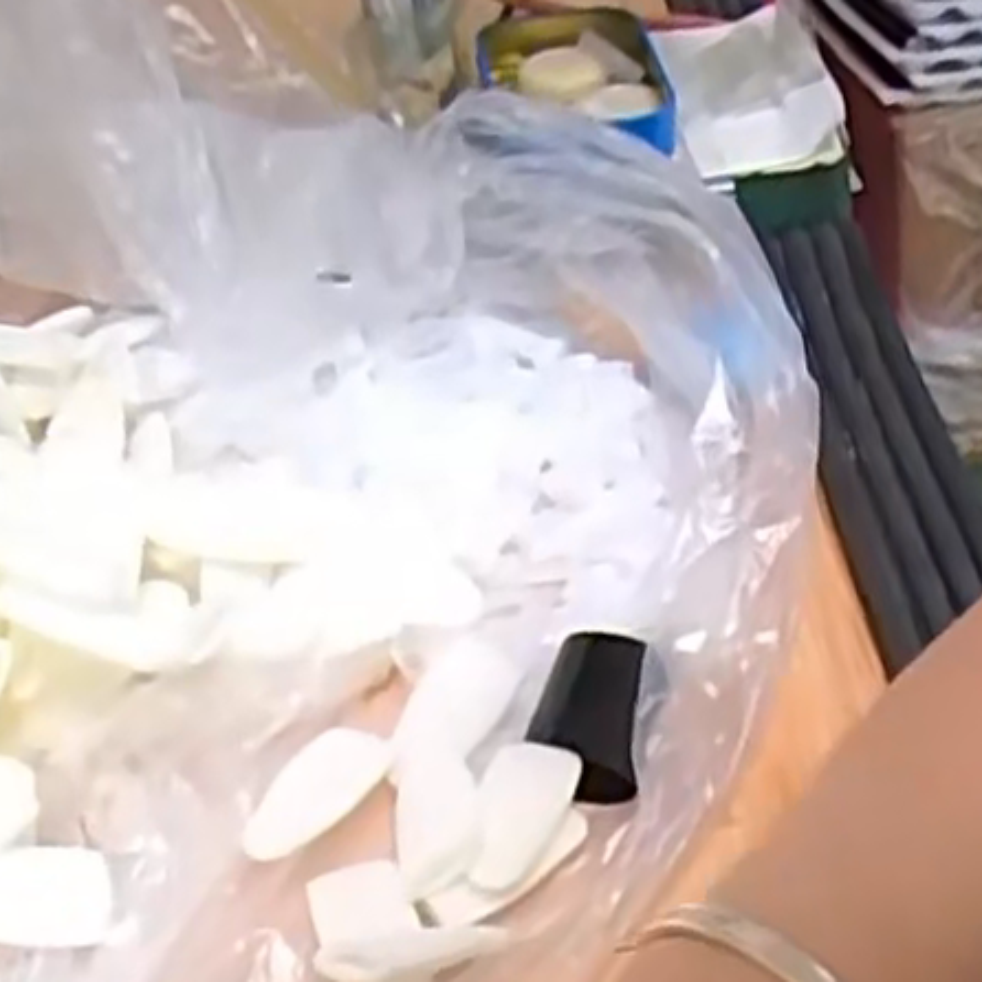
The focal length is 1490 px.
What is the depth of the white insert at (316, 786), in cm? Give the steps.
Edge pixels: (249, 857), (373, 734)
Real span ≈ 4.5 cm
Span in pixels = √((373 - 249)² + (857 - 734)²) = 175 px
Depth = focal length × real span / span in pixels = 1490 × 4.5 / 175 = 38.3 cm
